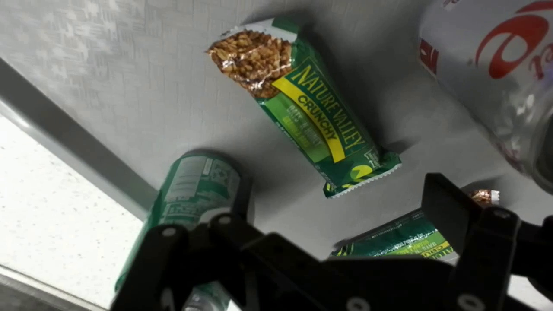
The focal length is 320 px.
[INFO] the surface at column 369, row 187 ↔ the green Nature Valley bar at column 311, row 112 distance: 3.7 inches
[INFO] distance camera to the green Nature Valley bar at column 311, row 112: 7.1 inches
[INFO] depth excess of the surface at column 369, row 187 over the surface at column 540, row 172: 5.7 inches
